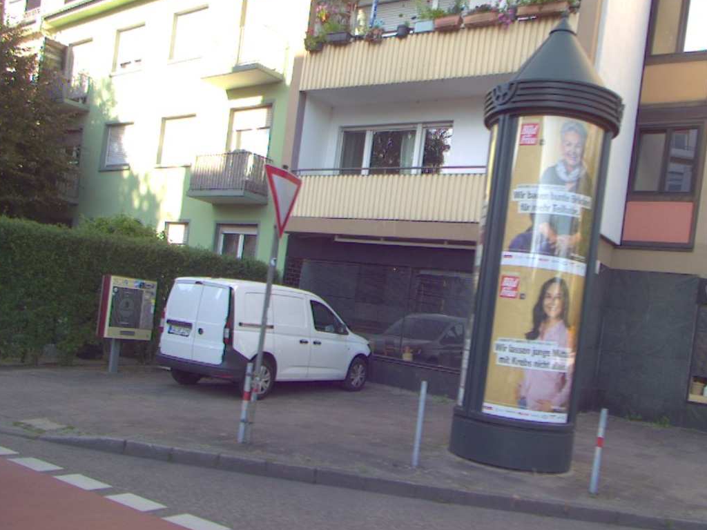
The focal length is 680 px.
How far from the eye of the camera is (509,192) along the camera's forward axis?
802 centimetres

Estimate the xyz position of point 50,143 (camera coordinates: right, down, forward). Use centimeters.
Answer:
(-1070, -406, 2533)

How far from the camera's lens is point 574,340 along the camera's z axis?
7941 millimetres

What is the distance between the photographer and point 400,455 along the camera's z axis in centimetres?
792

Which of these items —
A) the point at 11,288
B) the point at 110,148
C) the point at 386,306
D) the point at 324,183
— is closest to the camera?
the point at 11,288

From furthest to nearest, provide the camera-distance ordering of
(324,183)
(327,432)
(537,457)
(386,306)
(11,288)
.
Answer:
(386,306)
(324,183)
(11,288)
(327,432)
(537,457)

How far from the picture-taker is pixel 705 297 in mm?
13165

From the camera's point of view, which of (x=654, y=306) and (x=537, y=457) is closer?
(x=537, y=457)

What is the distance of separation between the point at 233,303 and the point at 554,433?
5.15 m

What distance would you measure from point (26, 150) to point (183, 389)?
14652 millimetres

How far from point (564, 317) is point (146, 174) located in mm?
16179

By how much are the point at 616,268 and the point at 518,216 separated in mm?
7329

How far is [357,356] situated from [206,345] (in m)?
3.72

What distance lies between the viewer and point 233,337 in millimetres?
10317

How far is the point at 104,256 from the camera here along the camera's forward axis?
42.1 ft

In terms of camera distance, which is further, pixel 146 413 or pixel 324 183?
pixel 324 183

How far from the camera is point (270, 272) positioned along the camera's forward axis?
635 inches

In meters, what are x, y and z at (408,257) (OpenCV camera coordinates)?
(1.17, -0.15, 14.43)

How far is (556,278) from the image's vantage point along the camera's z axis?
307 inches

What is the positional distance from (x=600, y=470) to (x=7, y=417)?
22.8 feet

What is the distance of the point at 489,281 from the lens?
8.04m

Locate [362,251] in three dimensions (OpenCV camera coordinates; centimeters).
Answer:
(22, -27, 1509)

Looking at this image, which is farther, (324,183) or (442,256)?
(324,183)
